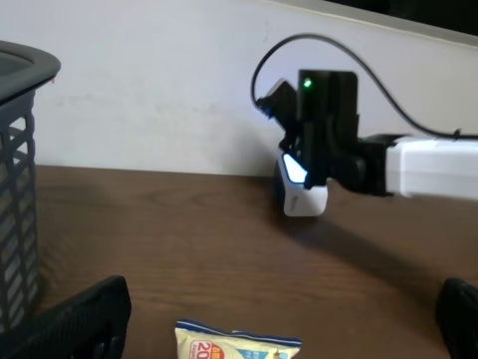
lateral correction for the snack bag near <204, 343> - left
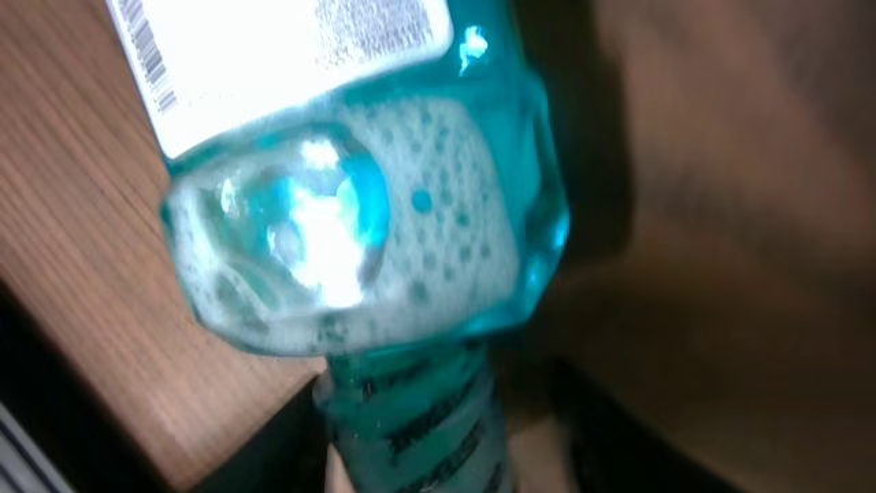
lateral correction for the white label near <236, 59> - left
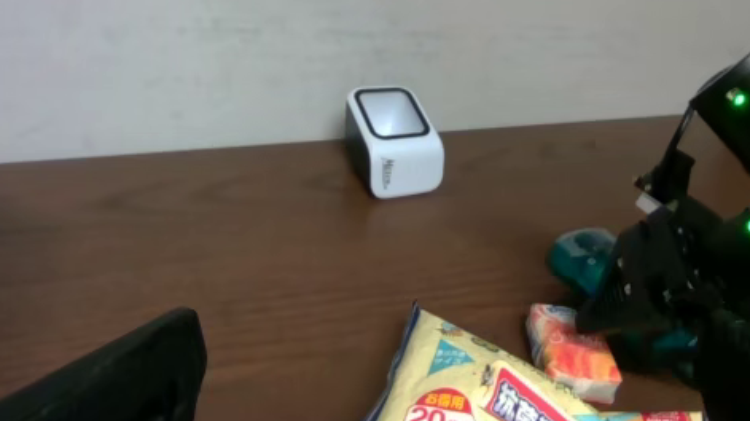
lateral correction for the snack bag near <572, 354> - right
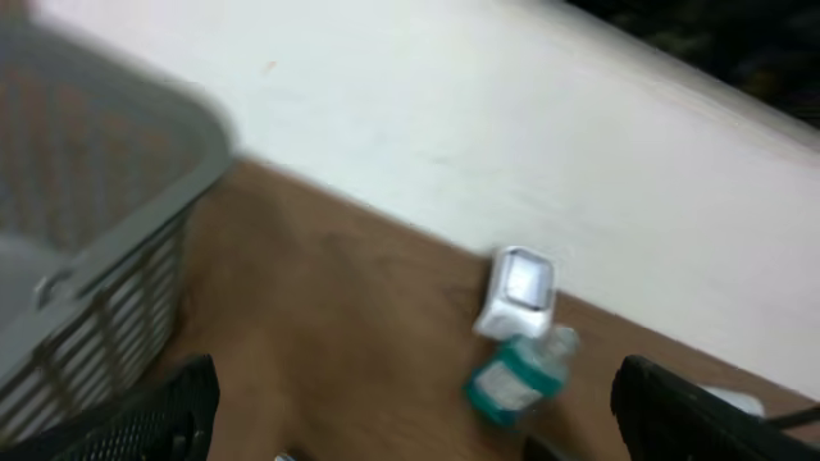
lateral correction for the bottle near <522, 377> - right
